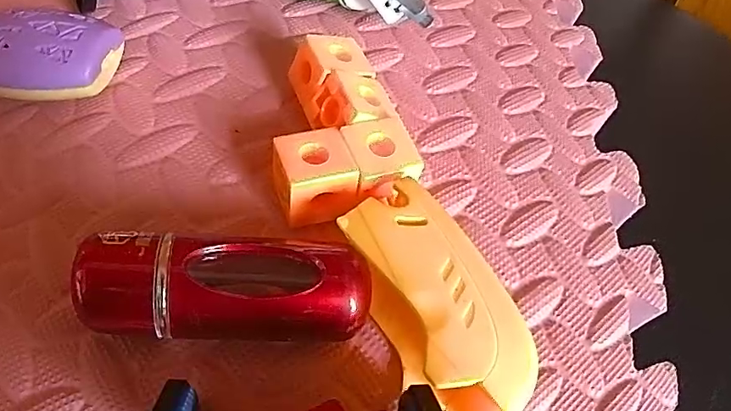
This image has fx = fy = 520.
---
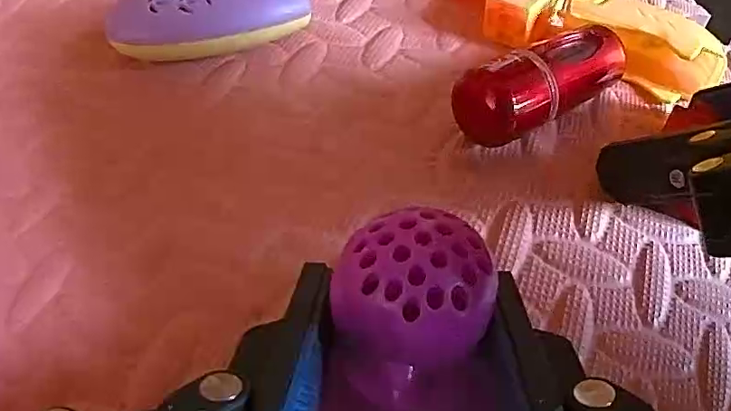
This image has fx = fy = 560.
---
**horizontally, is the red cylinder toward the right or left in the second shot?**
right

